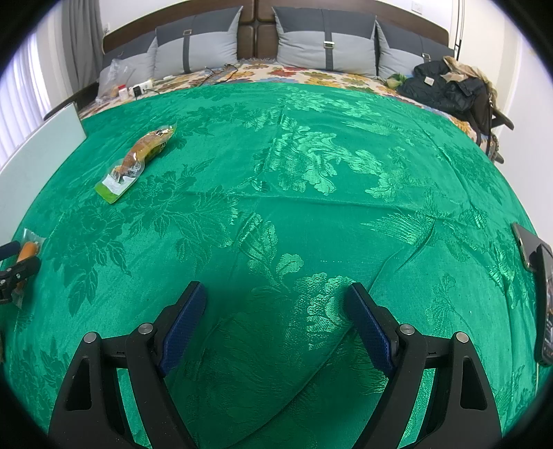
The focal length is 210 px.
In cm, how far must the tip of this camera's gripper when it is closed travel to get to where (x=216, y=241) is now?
5.1

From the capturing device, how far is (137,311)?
0.110m

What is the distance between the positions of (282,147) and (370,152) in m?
0.100

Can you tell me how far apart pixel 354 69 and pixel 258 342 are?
1.276 metres

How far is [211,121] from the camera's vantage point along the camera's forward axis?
27.1cm

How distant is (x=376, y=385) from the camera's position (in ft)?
0.274

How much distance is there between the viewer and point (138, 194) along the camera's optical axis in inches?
7.03

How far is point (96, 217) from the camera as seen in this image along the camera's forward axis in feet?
0.530

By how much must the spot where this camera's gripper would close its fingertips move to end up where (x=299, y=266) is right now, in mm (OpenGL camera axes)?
(15, 13, -2)

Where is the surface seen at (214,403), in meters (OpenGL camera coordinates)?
(-0.031, -0.091, -0.080)

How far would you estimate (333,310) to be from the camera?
0.372ft

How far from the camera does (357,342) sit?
0.331ft

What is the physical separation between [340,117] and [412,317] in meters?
0.282

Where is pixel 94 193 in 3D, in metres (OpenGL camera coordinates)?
(-0.213, 0.042, -0.186)

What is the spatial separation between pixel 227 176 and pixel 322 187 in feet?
0.277

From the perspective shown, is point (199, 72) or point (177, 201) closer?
point (177, 201)

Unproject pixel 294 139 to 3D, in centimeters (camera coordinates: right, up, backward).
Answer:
(2.4, 10.2, -22.9)

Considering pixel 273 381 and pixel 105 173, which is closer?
pixel 273 381

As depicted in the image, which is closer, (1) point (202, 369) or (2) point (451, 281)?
(1) point (202, 369)

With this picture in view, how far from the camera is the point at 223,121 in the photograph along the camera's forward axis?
266 millimetres

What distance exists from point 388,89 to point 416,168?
874 millimetres

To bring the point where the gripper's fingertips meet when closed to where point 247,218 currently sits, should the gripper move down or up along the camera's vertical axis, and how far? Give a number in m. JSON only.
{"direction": "up", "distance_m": 0.044}

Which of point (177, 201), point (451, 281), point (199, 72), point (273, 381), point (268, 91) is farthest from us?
point (199, 72)

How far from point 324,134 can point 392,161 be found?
0.289 feet

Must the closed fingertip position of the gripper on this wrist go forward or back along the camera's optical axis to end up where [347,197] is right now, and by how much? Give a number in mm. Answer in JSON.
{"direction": "forward", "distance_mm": 40}

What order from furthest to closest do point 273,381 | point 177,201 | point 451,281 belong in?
point 177,201 → point 451,281 → point 273,381

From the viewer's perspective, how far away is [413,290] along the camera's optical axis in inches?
4.59
